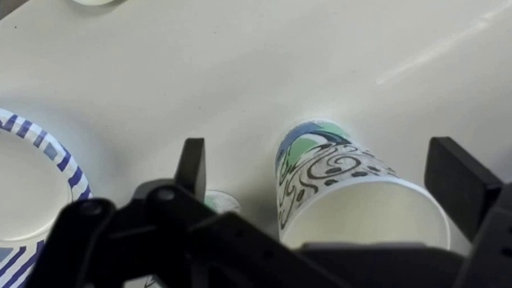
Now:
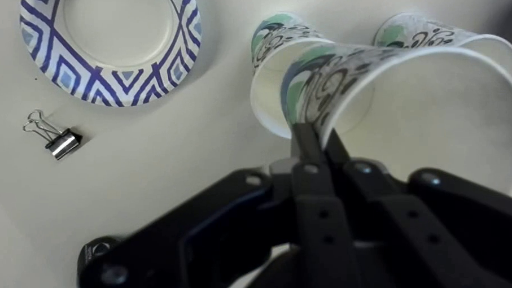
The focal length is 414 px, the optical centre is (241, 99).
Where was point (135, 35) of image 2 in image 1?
[19, 205]
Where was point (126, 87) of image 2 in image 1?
out of view
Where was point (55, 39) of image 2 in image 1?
out of view
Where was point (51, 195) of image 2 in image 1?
out of view
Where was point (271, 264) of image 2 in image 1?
on the gripper
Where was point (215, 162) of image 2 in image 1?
out of view
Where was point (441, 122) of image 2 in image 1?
out of view
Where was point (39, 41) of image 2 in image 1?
out of view
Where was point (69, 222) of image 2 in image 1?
out of view
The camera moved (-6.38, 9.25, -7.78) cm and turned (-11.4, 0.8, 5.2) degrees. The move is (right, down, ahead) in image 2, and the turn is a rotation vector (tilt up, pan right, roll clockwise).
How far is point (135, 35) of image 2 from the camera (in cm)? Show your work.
Same point in image 1: (19, 205)
Lens distortion: small
Corrected for the turn = (19, 205) rotated by (11.4, -0.8, -5.2) degrees = (26, 140)
Disparity in x = 26 − 135 = -109 px
Pixels from centre = 26 − 241 = -215 px
Depth = (focal length × move right − pixels from centre × move ahead) ÷ disparity = (414 × (-6.38) − (-215) × (-7.78)) ÷ (-109) = (-2641.32 − 1672.7) ÷ (-109) = -4314.02 ÷ (-109) = 39.6 cm
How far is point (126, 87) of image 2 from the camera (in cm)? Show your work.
Same point in image 1: out of view, so can't triangulate
Depth ≈ 39.9 cm
